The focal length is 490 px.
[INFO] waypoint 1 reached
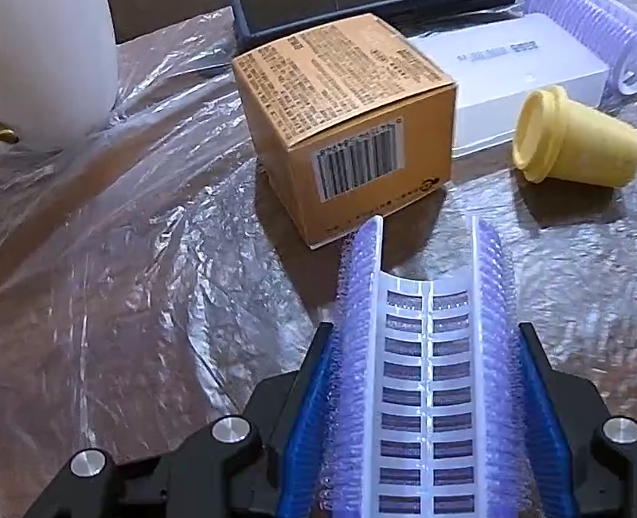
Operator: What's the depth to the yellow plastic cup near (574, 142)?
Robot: Approximately 14.3cm
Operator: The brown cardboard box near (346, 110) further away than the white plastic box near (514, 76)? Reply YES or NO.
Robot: NO
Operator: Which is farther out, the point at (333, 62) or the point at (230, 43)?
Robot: The point at (230, 43)
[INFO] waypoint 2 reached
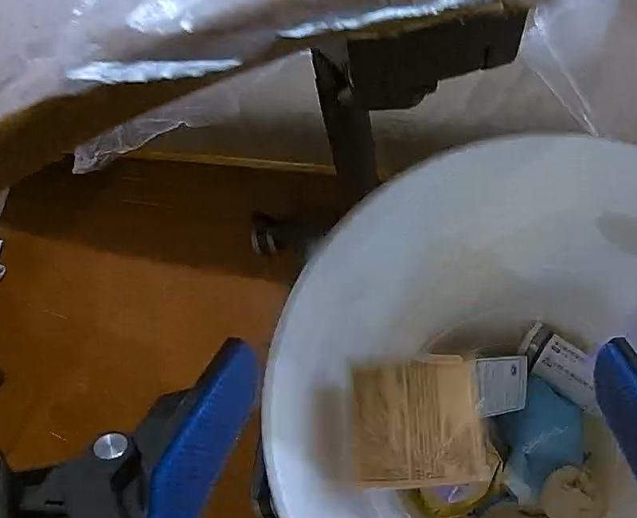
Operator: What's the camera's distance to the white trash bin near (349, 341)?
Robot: Approximately 24.5cm
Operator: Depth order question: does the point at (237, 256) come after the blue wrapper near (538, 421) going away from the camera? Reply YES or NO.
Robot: YES
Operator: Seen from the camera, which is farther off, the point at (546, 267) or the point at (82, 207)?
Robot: The point at (82, 207)
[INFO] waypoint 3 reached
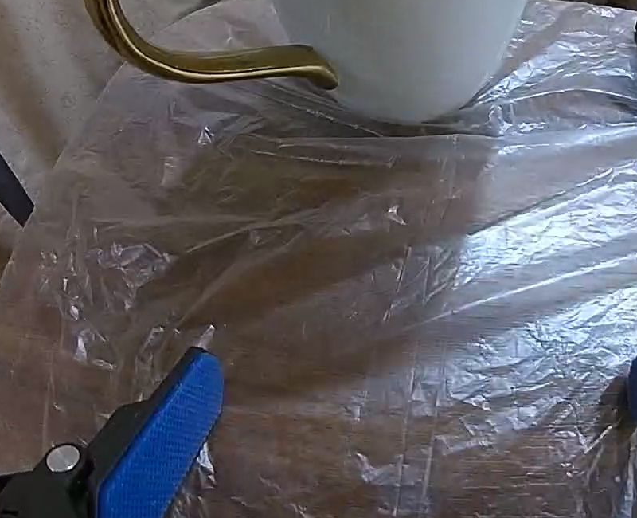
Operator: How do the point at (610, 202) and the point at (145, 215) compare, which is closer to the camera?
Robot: The point at (610, 202)
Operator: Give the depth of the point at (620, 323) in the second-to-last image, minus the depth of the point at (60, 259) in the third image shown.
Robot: 15.1cm
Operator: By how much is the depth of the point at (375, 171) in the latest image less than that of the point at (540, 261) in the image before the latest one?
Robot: 15.6cm
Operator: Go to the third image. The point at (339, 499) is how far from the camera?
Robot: Approximately 9.8cm
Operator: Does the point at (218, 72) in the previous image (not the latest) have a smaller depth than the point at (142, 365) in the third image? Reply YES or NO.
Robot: YES
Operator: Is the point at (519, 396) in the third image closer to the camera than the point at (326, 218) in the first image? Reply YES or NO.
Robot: YES
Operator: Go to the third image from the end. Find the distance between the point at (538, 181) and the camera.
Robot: Approximately 15.5cm
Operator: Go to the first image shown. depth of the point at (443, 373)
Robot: Approximately 9.0cm
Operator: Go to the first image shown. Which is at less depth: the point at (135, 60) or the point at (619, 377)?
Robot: The point at (619, 377)
